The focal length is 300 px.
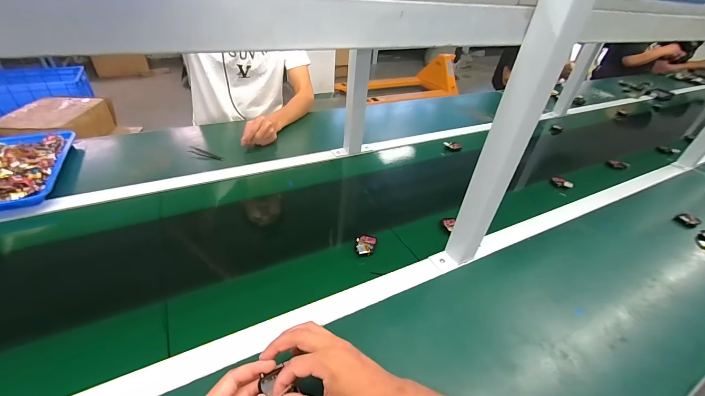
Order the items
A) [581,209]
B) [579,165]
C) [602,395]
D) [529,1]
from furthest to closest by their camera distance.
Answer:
1. [579,165]
2. [581,209]
3. [602,395]
4. [529,1]

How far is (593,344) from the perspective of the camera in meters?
0.448

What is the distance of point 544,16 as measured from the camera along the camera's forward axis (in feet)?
1.098

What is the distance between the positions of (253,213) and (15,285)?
2.295 ft

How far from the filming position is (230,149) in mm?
1033

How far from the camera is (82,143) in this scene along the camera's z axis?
772 millimetres

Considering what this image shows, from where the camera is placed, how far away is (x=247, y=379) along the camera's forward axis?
0.320m

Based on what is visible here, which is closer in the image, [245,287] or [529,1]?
[529,1]

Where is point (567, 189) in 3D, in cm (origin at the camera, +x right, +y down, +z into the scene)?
(55.2, -2.2, 77.7)

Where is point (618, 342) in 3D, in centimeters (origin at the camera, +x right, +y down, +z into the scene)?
(39.8, 21.7, 45.3)

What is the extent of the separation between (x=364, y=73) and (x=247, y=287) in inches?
21.19

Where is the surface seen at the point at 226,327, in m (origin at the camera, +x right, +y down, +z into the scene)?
(-0.229, 0.236, 0.552)

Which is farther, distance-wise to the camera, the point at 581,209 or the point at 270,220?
the point at 270,220

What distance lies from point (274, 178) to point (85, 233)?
782 millimetres

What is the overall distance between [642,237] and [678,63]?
6.741 feet

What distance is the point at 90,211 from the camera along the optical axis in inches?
47.29

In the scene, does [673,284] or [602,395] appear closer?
[602,395]

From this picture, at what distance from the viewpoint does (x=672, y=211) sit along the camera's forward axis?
751 mm

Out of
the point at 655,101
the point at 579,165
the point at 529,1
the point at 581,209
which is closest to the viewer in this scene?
the point at 529,1

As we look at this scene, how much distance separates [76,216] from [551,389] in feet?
5.093

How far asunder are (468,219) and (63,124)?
7.359ft

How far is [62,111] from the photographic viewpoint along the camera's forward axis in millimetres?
1784

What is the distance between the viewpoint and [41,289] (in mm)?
868
